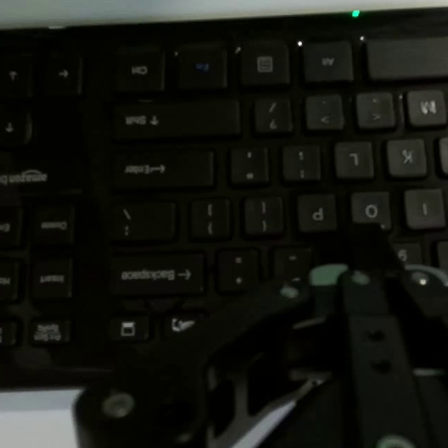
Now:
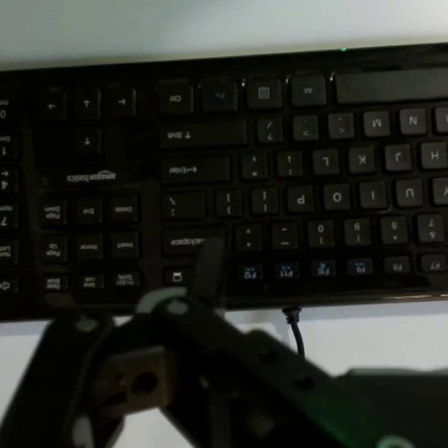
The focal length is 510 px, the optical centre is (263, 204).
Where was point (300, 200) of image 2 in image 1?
[317, 214]
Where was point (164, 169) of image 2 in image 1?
[118, 168]
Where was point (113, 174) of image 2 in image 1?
[43, 175]
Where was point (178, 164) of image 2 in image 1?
[138, 161]
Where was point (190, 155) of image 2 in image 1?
[156, 149]
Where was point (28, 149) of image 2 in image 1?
out of view
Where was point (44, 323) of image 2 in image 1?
out of view
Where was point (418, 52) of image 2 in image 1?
out of view
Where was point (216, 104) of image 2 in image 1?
[197, 79]
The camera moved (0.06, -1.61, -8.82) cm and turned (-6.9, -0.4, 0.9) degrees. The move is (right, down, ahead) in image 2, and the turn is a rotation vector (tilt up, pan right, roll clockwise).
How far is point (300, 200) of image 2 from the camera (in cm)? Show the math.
Match in image 1: (317, 214)
Lens distortion: small
Corrected for the turn = (317, 214) rotated by (6.9, 0.4, -0.9) degrees = (321, 152)
Shift in y = 152 - 200 = -48 px
Pixels from centre = 152 - 204 = -52 px
Depth = (focal length * move down - pixels from centre * move ahead) / shift = (510 * (-1.61) - (-52) * (-8.82)) / (-48) = (-821.1 - 458.64) / (-48) = -1279.74 / (-48) = 26.7 cm
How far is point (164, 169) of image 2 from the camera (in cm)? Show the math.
Match in image 1: (118, 168)
Lens distortion: small
Corrected for the turn = (118, 168) rotated by (6.9, 0.4, -0.9) degrees = (119, 108)
Shift in y = 108 - 169 = -61 px
Pixels from centre = 108 - 204 = -96 px
Depth = (focal length * move down - pixels from centre * move ahead) / shift = (510 * (-1.61) - (-96) * (-8.82)) / (-61) = (-821.1 - 846.72) / (-61) = -1667.82 / (-61) = 27.3 cm
